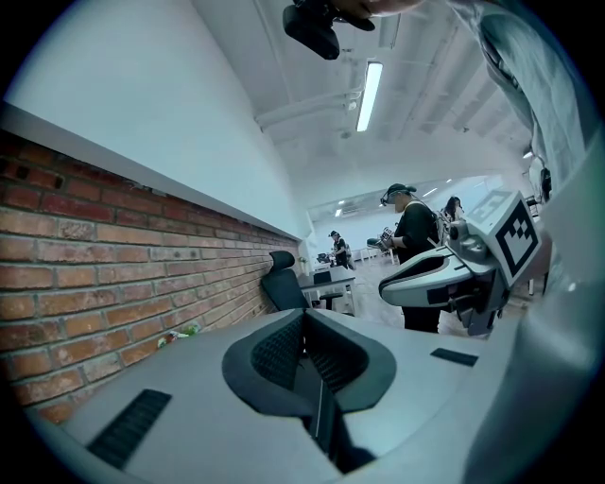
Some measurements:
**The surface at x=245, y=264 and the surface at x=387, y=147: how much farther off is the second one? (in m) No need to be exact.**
around 1.9m

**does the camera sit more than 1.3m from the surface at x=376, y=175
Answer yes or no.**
yes

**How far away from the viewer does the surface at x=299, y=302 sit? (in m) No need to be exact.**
around 1.4m

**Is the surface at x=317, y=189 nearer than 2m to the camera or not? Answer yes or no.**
no

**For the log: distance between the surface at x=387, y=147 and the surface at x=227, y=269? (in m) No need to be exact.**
around 4.3m

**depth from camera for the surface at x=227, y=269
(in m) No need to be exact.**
around 0.8m

